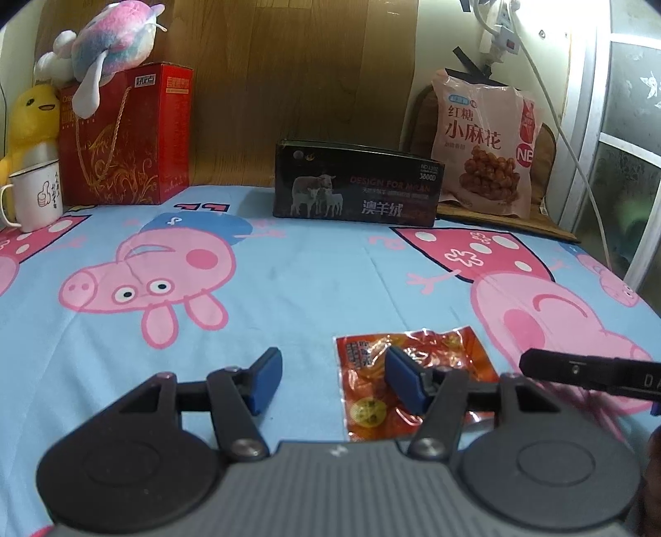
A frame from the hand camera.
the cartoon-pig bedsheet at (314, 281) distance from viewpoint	0.23 m.
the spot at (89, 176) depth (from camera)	0.32 m.
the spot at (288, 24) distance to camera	0.35 m.
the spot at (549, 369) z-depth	0.14 m.
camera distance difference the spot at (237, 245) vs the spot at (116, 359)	0.13 m.
